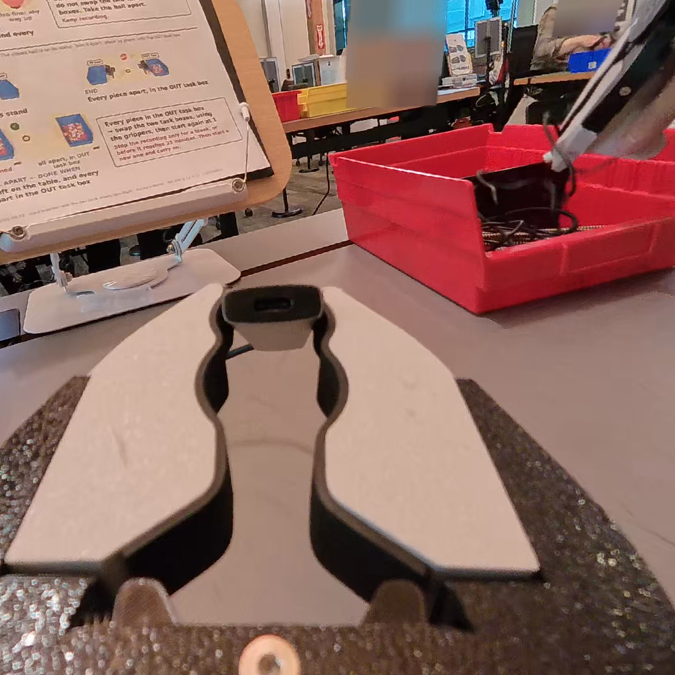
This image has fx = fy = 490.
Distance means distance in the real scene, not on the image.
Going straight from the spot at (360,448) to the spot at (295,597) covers 5.5 inches.
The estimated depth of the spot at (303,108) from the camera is 75.4 inches.
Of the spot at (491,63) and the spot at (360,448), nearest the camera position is the spot at (360,448).
